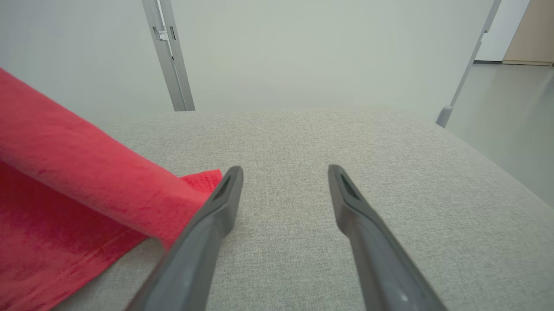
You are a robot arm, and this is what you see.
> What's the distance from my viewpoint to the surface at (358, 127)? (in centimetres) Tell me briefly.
The scene depth at the surface at (358, 127) is 37.5 centimeters.
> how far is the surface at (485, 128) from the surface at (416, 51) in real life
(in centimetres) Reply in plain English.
Straight-line distance, the surface at (416, 51) to the surface at (485, 128): 102.1 centimeters.
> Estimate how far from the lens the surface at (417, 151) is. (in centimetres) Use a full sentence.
In this image, the depth of the surface at (417, 151) is roughly 31.4 centimeters.
